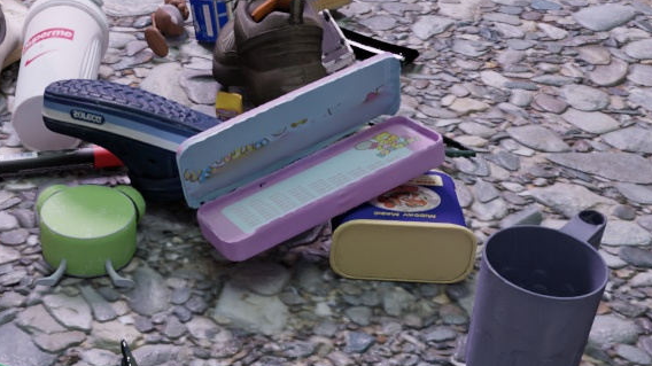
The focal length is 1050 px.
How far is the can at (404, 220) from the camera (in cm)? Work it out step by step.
Edge pixels: (330, 244), (477, 244)
Actual size across the view ≈ 12.5 cm
Apparent size = 477 - 330 = 147 px
Depth = focal length × actual size / apparent size = 1050 × 12.5 / 147 = 89.3 cm
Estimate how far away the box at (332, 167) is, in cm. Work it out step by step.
Edge pixels: (205, 238), (432, 128)
Actual size across the view ≈ 20.7 cm
Apparent size = √((432 - 205)² + (238 - 128)²) = 252 px
Depth = focal length × actual size / apparent size = 1050 × 20.7 / 252 = 86.2 cm
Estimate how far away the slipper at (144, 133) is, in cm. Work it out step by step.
Edge pixels: (43, 95), (222, 119)
Actual size across the view ≈ 16.1 cm
Apparent size = √((222 - 43)² + (119 - 95)²) = 181 px
Depth = focal length × actual size / apparent size = 1050 × 16.1 / 181 = 93.4 cm
